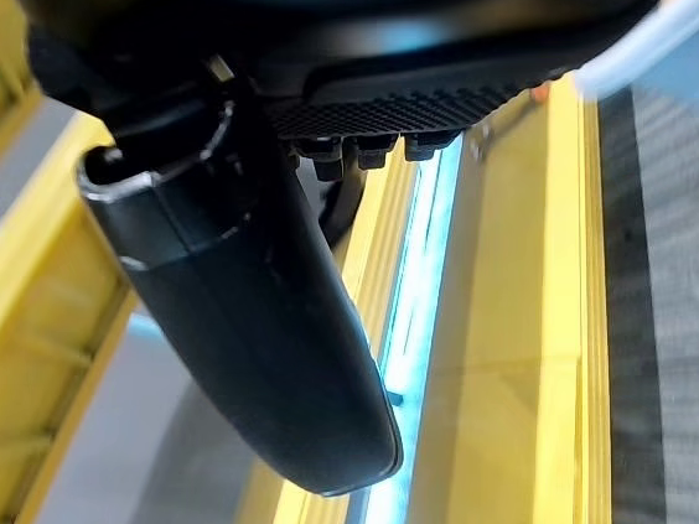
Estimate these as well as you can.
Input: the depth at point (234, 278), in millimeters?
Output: 61mm.
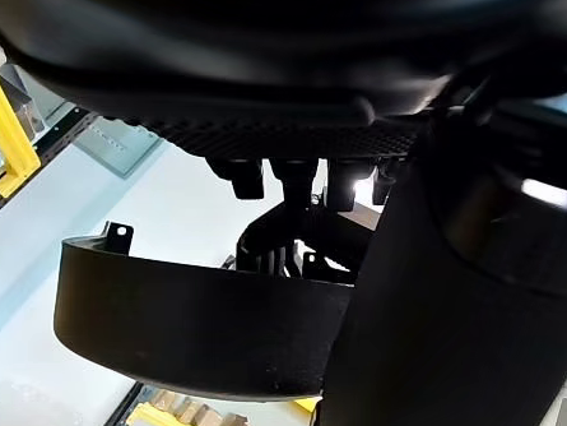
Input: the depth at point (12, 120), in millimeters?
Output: 651mm.
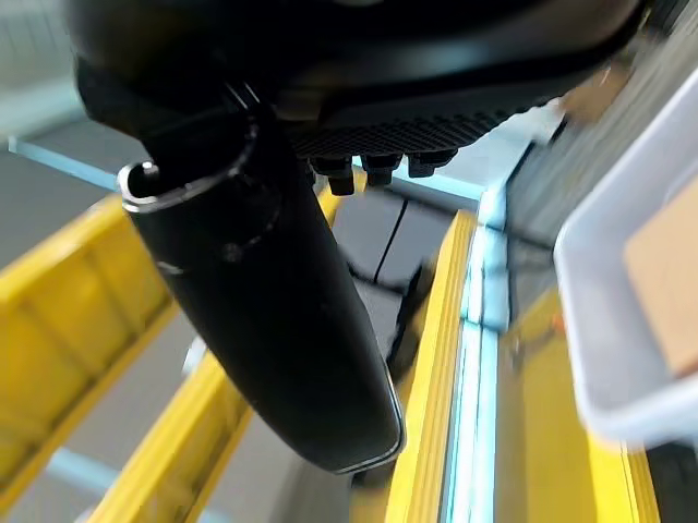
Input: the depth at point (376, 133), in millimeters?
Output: 66mm.
